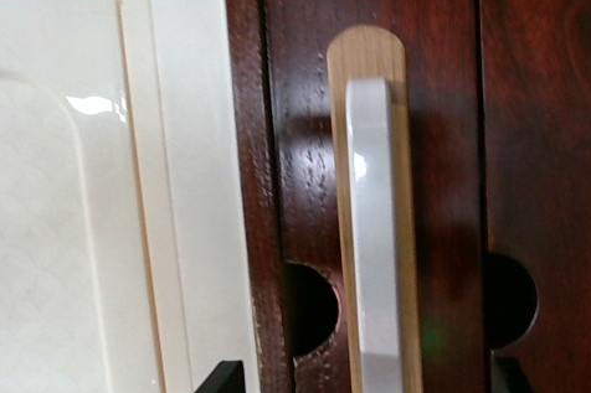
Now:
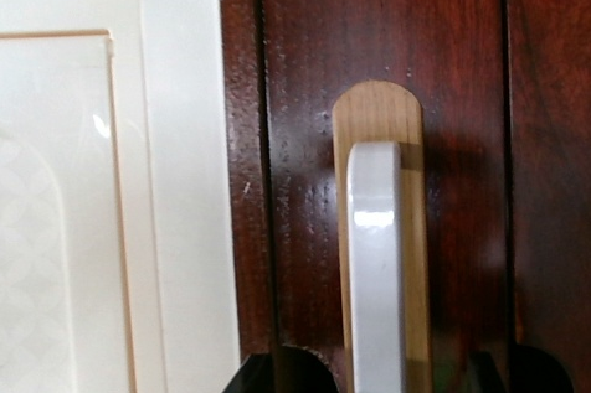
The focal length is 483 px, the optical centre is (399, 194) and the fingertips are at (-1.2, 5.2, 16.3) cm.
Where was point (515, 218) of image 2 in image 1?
[487, 146]
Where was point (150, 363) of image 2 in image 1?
[168, 283]
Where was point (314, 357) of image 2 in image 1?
[315, 271]
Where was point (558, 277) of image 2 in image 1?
[523, 194]
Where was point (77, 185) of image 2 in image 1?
[93, 124]
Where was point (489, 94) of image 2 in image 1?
[463, 39]
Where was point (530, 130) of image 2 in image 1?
[498, 69]
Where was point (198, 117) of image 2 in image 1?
[204, 60]
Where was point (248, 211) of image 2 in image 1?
[253, 144]
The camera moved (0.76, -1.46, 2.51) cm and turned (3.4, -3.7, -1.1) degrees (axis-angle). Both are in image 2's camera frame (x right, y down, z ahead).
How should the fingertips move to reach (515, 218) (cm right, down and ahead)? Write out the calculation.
Same point in image 1: (487, 146)
Lens distortion: small
Without the rotation = (487, 146) rotated by (-3.4, 3.7, 1.1) degrees = (520, 176)
Shift in y = 176 − 218 = -42 px
Pixels from centre = 176 − 194 = -18 px
Depth = (focal length × move down − pixels from centre × move ahead) ÷ shift = (483 × (-1.46) − (-18) × 2.51) ÷ (-42) = (-705.18 − (-45.18)) ÷ (-42) = -660 ÷ (-42) = 15.7 cm
Right of the camera = (x − centre x) × depth ÷ focal length = (515 − 399) × 15.7 ÷ 483 = 3.8 cm
Down from the camera = (y − centre y) × depth ÷ focal length = (218 − 194) × 15.7 ÷ 483 = 0.8 cm
Offset = (right, down, depth) − fingertips = (3.8, 0.8, 15.7) − (-1.2, 5.2, 16.3) = (5.0, -4.4, -0.6) cm
Would the fingertips close on that exact spot? no
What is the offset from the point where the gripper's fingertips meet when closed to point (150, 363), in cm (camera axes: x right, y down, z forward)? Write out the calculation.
Same point in image 1: (168, 283)
Lens distortion: small
Without the rotation = (168, 283) rotated by (-3.4, 3.7, 1.1) degrees = (201, 306)
Shift in y = 306 − 363 = -57 px
Pixels from centre = 306 − 194 = 112 px
Depth = (focal length × move down − pixels from centre × move ahead) ÷ shift = (483 × (-1.46) − 112 × 2.51) ÷ (-57) = (-705.18 − 281.12) ÷ (-57) = -986.3 ÷ (-57) = 17.3 cm
Right of the camera = (x − centre x) × depth ÷ focal length = (150 − 399) × 17.3 ÷ 483 = -8.9 cm
Down from the camera = (y − centre y) × depth ÷ focal length = (363 − 194) × 17.3 ÷ 483 = 6.1 cm
Offset = (right, down, depth) − fingertips = (-8.9, 6.1, 17.3) − (-1.2, 5.2, 16.3) = (-7.7, 0.9, 1.0) cm
Would the fingertips close on that exact spot? no
